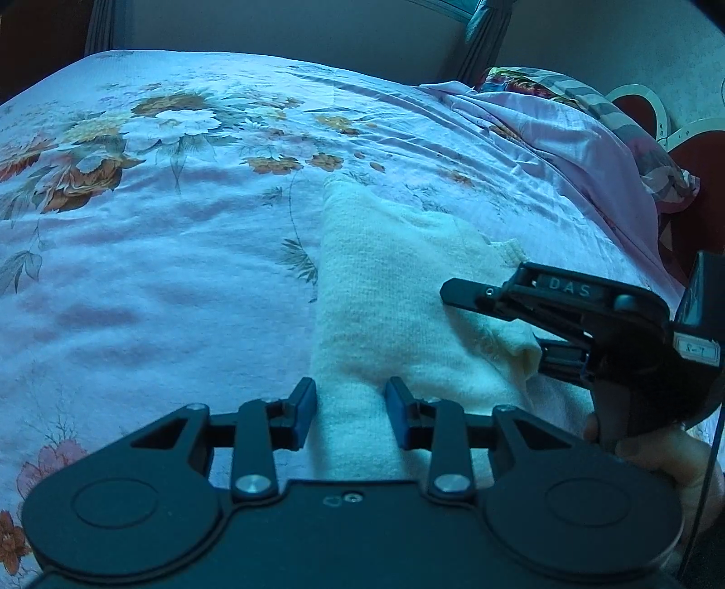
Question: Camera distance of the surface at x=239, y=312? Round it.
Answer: 19 cm

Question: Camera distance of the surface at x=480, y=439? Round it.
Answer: 9 cm

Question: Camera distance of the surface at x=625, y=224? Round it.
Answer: 60 cm

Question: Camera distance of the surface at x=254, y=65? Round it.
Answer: 69 cm

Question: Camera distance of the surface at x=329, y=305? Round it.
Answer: 19 cm

